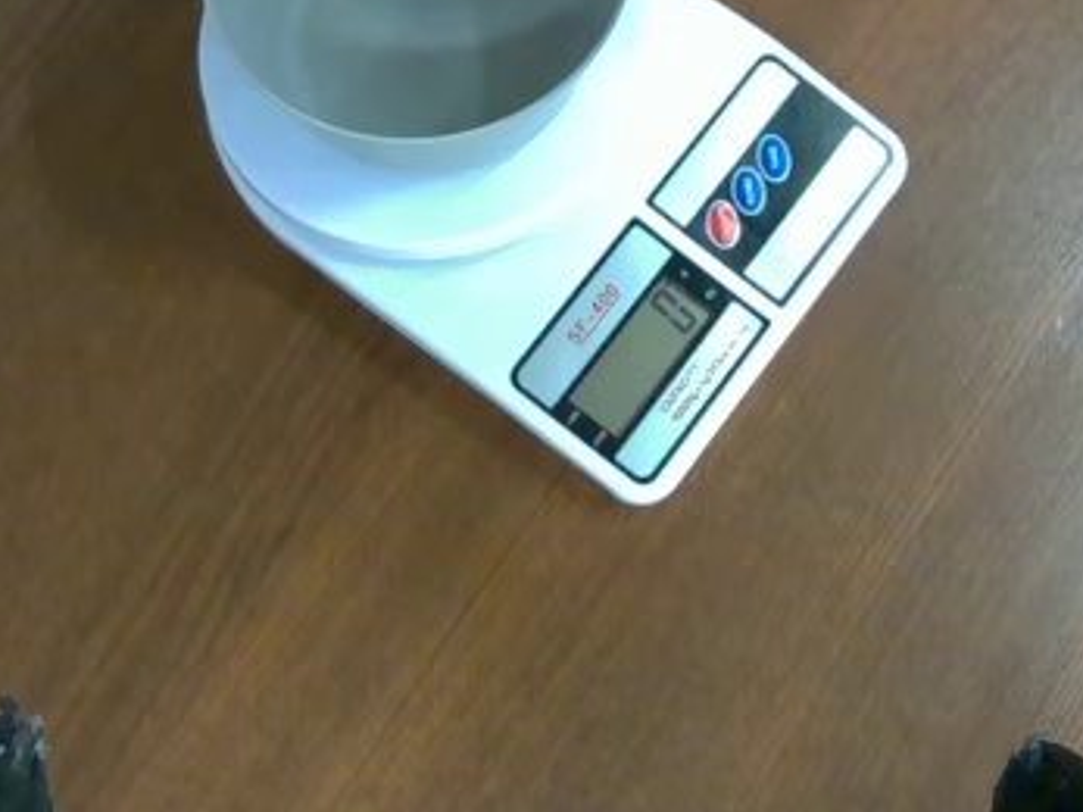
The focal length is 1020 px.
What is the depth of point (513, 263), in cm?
32.3
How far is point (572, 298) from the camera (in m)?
0.322
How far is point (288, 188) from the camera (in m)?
0.314
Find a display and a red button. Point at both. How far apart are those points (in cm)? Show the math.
Display: pixel (647, 348), depth ~ 32.2 cm
Red button: pixel (725, 223), depth ~ 32.9 cm
Offset across the image ~ 4.9 cm
Depth offset = 32.9 - 32.2 = 0.7 cm
Total distance = sqrt(offset across the image**2 + depth offset**2) = sqrt(4.9**2 + 0.7**2) = 4.9 cm
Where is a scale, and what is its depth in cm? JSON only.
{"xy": [600, 270], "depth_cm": 32.3}
